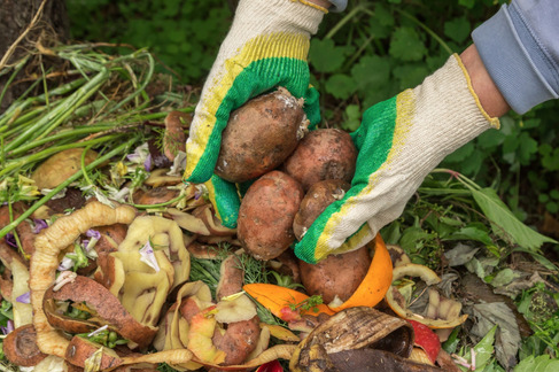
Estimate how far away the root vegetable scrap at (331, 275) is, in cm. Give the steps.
Edge pixels: (300, 278), (370, 263)
Actual span ≈ 6.3 cm
Span in the image = √((370 − 300)² + (278 − 263)²) = 72 px
Focal length ≈ 790 px
Distance = focal length × actual span / span in the image = 790 × 6.3 / 72 = 69.1 cm
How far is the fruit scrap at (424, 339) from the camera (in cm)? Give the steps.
Edge pixels: (407, 321), (439, 352)
Actual span ≈ 3.9 cm
Span in the image = √((439 − 407)² + (352 − 321)²) = 45 px
Distance = focal length × actual span / span in the image = 790 × 3.9 / 45 = 68.5 cm
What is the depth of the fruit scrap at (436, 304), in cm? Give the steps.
Edge pixels: (388, 288), (467, 317)
Actual span ≈ 7.7 cm
Span in the image = √((467 − 388)² + (317 − 288)²) = 84 px
Distance = focal length × actual span / span in the image = 790 × 7.7 / 84 = 72.4 cm
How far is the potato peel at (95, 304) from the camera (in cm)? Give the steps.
Edge pixels: (43, 307), (156, 329)
Actual span ≈ 9.3 cm
Span in the image = √((156 − 43)² + (329 − 307)²) = 115 px
Distance = focal length × actual span / span in the image = 790 × 9.3 / 115 = 63.9 cm
